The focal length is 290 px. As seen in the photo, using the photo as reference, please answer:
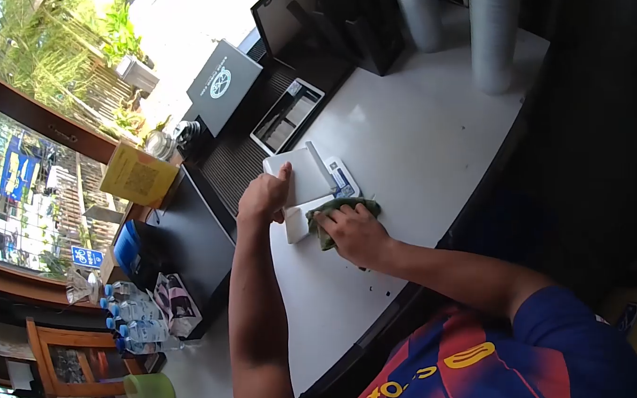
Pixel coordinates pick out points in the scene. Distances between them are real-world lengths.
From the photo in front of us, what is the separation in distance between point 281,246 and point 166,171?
393mm

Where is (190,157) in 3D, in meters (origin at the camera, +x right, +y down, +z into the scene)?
(-0.406, -0.122, 0.846)

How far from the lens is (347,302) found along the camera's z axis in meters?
0.569

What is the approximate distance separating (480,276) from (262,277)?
1.039ft

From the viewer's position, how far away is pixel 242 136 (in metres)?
0.794

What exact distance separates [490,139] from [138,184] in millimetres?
880

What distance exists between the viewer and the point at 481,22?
0.358 metres

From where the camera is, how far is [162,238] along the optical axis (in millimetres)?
762

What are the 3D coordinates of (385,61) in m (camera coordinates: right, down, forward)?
(0.160, -0.332, 0.632)

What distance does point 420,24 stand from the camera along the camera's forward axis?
534 mm

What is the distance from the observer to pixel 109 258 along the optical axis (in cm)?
68.8

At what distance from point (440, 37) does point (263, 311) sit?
693mm

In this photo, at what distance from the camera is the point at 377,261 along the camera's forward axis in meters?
0.453

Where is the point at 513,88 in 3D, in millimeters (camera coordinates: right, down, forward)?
(425, -234, 495)

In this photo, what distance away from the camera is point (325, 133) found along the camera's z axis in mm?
690

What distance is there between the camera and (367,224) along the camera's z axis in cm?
49.1

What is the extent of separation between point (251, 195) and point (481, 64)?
50.2 cm
